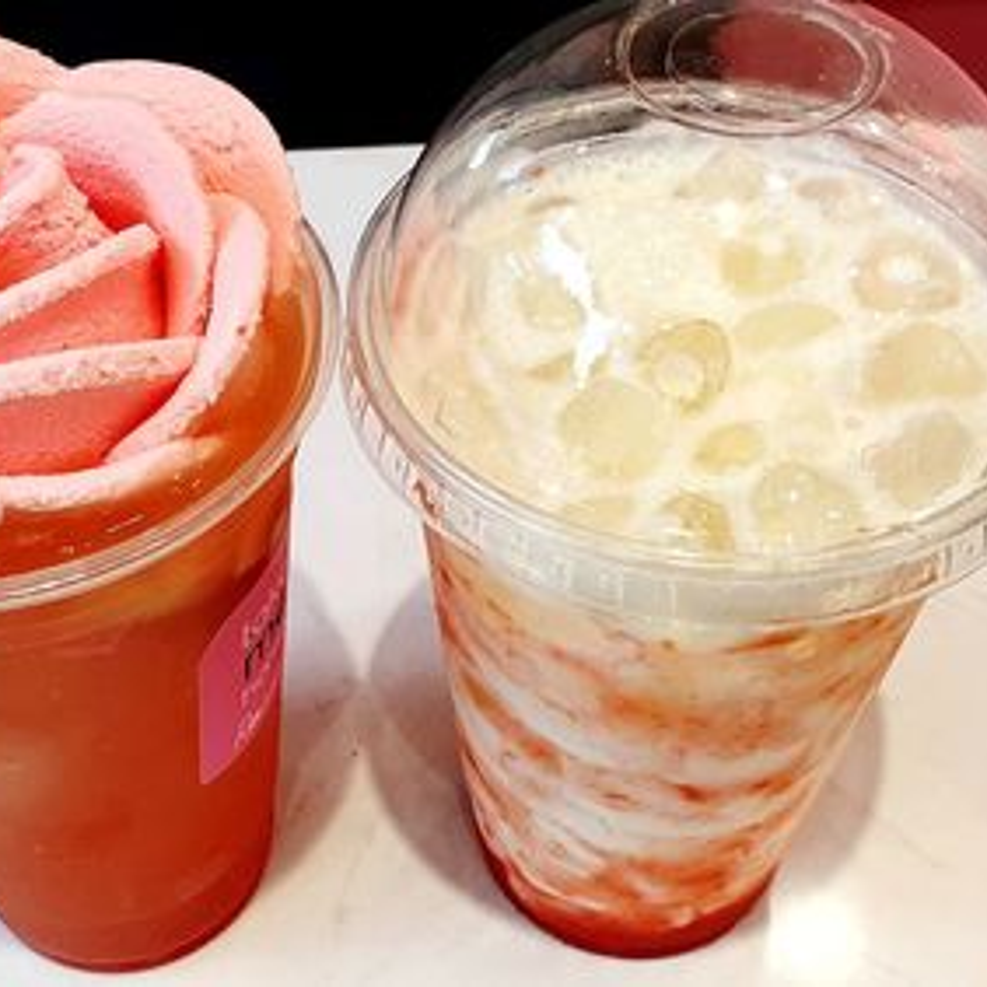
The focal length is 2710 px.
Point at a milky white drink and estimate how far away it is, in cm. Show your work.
Pixel: (712, 456)
Edges: (600, 946), (761, 148)
Size in pixels = √((761 − 600)² + (946 − 148)²) = 814 px
Real size ≈ 11.7 cm
Depth = focal length × real size ÷ size in pixels = 2710 × 11.7 ÷ 814 = 39.0 cm
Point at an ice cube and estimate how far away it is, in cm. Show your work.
Pixel: (922, 365)
Edges: (866, 369), (978, 362)
Size in pixels = √((978 − 866)² + (369 − 362)²) = 112 px
Real size ≈ 1.6 cm
Depth = focal length × real size ÷ size in pixels = 2710 × 1.6 ÷ 112 = 38.7 cm
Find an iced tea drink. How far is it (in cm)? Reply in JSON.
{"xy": [22, 467], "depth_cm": 36.0}
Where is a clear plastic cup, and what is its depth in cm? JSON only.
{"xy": [61, 677], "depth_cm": 37.7}
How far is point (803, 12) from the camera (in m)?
0.413
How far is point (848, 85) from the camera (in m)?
0.404
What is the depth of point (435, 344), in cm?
39.7
